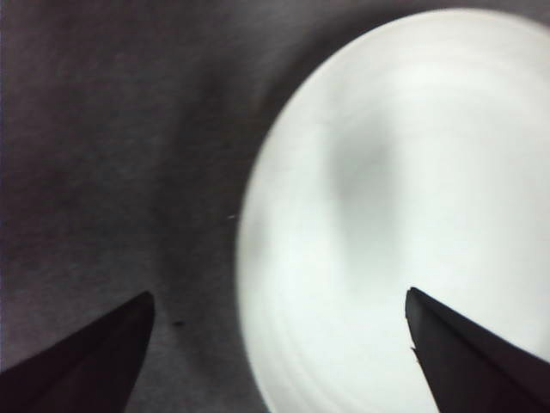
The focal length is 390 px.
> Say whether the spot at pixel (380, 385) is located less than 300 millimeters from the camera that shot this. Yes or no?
yes
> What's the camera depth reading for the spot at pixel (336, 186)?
169 millimeters
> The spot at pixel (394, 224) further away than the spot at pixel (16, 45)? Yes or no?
yes
